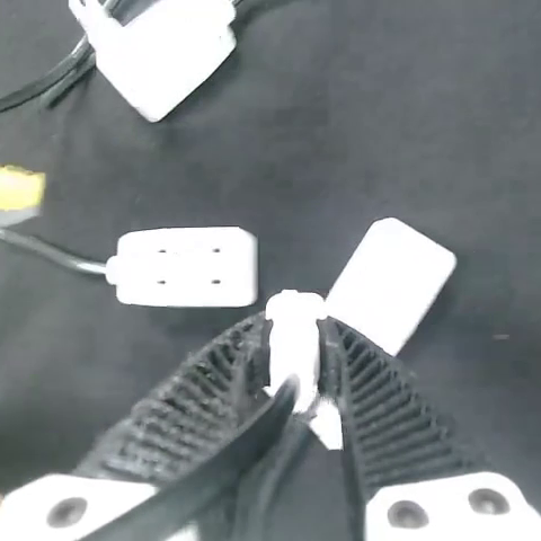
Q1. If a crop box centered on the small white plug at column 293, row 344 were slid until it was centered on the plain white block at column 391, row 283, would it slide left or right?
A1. Right

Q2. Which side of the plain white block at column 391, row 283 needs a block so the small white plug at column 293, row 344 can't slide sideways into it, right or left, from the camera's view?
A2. Left

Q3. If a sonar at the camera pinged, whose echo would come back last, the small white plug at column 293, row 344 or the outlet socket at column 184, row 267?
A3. The outlet socket

